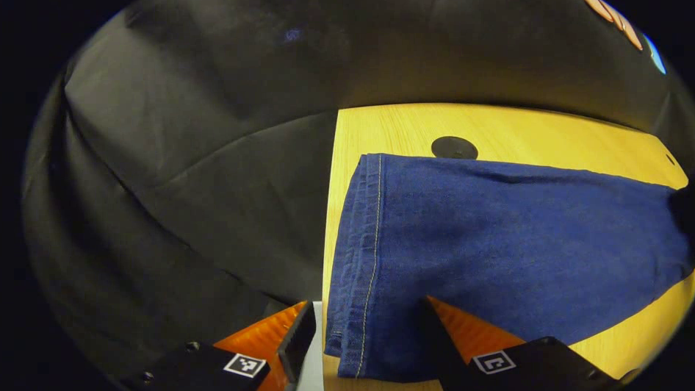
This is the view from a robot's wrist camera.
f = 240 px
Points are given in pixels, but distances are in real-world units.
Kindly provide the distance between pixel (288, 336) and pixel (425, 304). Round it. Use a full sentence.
Pixel (288, 336) and pixel (425, 304) sit about 0.08 m from each other.
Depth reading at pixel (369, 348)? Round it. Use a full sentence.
Pixel (369, 348) sits 0.10 m from the camera.
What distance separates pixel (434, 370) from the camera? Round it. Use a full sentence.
From the look of it, pixel (434, 370) is 0.09 m from the camera.
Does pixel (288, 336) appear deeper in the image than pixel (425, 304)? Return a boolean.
false
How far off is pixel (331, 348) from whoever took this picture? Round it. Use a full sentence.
Pixel (331, 348) appears at a camera distance of 0.11 m.
